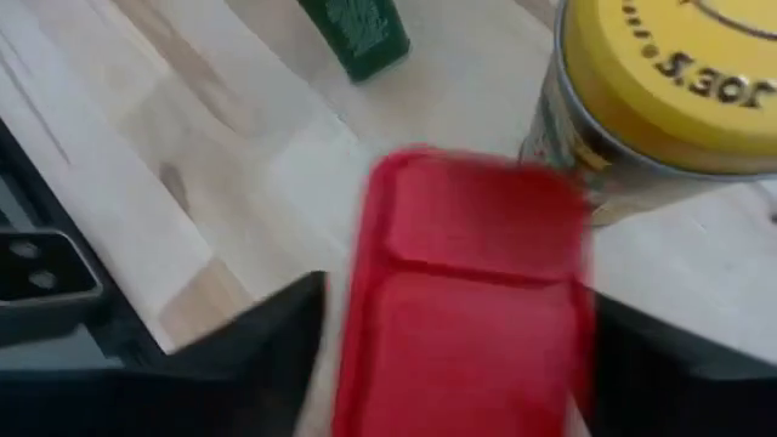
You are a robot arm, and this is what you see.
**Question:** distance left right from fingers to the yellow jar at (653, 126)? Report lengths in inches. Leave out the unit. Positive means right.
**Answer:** 1

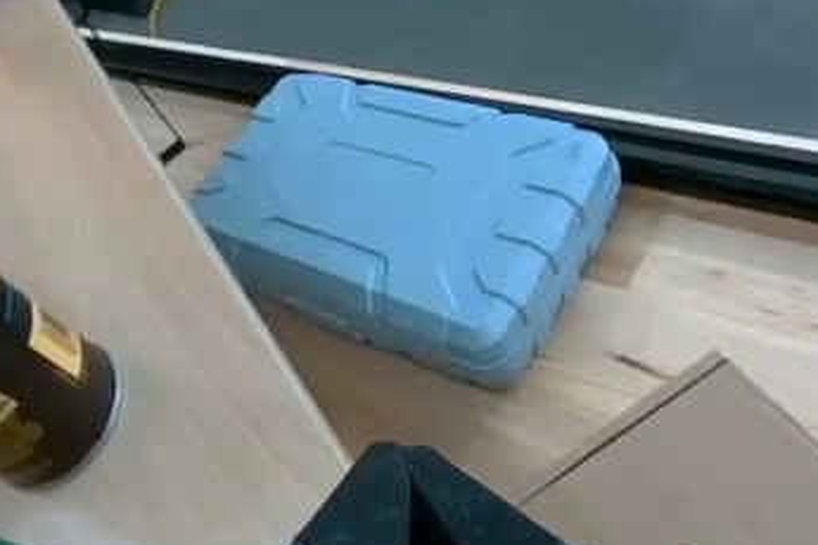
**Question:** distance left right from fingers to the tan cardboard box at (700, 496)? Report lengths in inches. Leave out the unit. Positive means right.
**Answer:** 4

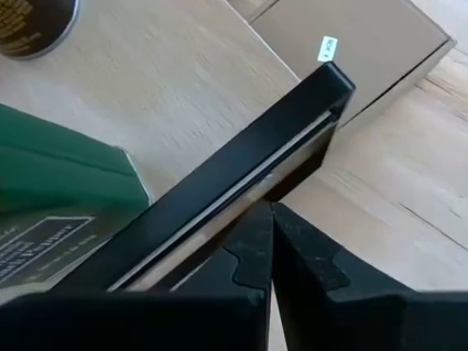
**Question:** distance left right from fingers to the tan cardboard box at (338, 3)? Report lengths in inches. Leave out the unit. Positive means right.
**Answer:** 2

